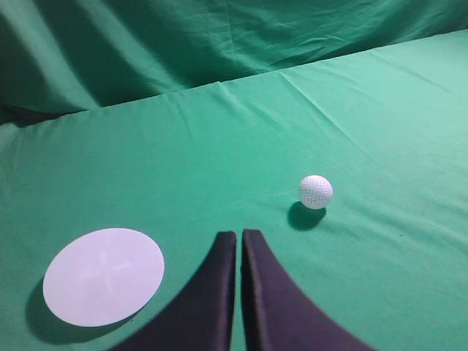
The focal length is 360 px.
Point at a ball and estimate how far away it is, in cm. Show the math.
Pixel: (316, 190)
Edge pixels: (299, 192), (333, 192)
Size in pixels = 333 − 299 = 34 px
True size ≈ 3.8 cm
Depth = focal length × true size ÷ size in pixels = 360 × 3.8 ÷ 34 = 40.2 cm
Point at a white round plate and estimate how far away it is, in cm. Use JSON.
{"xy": [104, 276], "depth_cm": 37.7}
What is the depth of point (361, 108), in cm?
61.3
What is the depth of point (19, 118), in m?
0.681
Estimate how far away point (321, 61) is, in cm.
79.3
